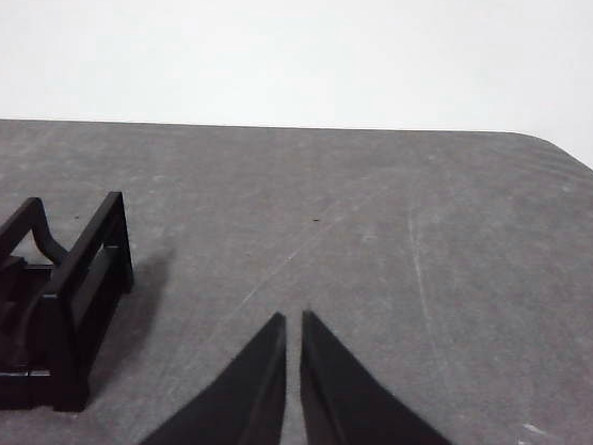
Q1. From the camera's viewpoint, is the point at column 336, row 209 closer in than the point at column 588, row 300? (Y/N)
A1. N.

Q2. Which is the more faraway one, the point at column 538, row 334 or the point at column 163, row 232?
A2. The point at column 163, row 232.

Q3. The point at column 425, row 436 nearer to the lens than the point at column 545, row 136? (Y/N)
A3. Y.

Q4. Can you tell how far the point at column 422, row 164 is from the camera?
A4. About 0.613 meters.

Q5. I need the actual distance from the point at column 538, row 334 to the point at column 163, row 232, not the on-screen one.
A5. About 0.311 meters.

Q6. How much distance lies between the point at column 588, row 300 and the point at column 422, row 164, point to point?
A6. About 0.278 meters.

